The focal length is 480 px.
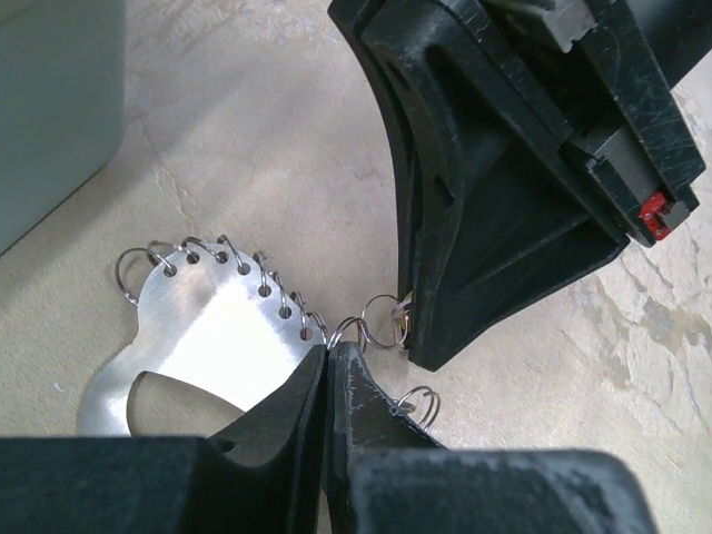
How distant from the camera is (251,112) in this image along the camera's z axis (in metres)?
0.220

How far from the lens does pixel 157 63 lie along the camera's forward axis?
215mm

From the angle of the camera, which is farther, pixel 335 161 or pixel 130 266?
pixel 335 161

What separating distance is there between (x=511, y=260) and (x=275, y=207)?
0.104 m

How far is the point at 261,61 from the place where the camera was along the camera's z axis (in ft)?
0.772

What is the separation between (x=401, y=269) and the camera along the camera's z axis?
0.162 meters

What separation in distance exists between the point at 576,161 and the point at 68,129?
14.2 cm

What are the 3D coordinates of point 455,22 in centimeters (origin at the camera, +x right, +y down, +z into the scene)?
(1.8, -4.5, 8.7)

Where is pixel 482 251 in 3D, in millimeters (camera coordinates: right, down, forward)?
(37, -4, 141)

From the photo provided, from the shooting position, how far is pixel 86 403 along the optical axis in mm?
152

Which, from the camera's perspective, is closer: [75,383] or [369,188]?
[75,383]

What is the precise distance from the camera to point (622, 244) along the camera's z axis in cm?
14.0

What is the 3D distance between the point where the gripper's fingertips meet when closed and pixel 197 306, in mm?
55

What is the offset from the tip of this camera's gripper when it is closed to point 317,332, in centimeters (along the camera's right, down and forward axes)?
(-0.8, -0.1, 3.0)

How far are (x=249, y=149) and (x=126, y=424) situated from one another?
12.1 cm

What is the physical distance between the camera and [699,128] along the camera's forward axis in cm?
33.7

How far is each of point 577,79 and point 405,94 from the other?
0.039 m

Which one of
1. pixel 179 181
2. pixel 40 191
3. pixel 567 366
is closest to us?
pixel 40 191

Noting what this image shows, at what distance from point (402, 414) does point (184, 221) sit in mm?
131

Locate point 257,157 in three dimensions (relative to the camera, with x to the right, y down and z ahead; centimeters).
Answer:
(-4.3, -4.8, 21.1)

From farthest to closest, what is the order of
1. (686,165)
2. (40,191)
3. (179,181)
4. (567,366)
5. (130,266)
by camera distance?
(567,366) > (179,181) > (130,266) > (40,191) > (686,165)

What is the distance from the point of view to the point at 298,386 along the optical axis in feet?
0.345

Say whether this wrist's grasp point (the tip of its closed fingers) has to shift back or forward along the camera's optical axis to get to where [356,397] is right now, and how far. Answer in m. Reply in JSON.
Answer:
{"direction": "back", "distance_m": 0.050}

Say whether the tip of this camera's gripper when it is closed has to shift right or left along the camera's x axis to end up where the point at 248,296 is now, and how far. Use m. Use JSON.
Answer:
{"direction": "left", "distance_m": 0.033}

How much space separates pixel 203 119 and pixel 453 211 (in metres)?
0.138

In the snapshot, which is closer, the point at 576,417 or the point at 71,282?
the point at 71,282

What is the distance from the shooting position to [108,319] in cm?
16.4
